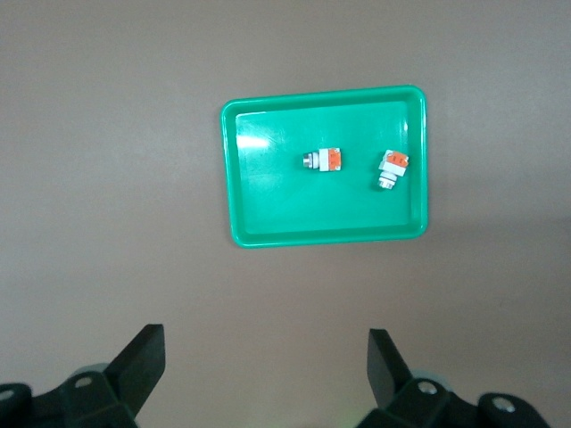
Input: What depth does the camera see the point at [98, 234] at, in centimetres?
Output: I'd say 63.9 centimetres.
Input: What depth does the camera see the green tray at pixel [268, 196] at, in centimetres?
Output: I'd say 61.5 centimetres.
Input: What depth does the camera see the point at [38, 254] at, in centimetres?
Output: I'd say 65.0 centimetres.
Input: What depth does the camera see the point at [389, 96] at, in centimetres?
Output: I'd say 56.5 centimetres.
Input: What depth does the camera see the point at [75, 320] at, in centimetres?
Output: I'd say 67.1 centimetres.
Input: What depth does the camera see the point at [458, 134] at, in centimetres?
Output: I'd say 58.3 centimetres.
